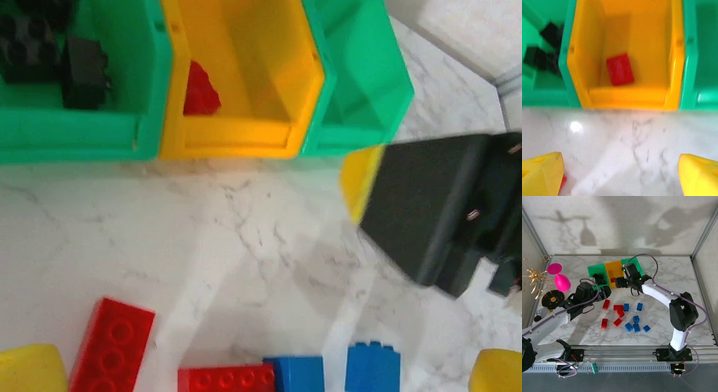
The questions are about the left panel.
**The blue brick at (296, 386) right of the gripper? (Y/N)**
Y

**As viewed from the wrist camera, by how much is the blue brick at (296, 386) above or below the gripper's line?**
14.7 cm down

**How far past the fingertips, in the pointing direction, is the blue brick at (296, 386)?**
approximately 12.1 cm

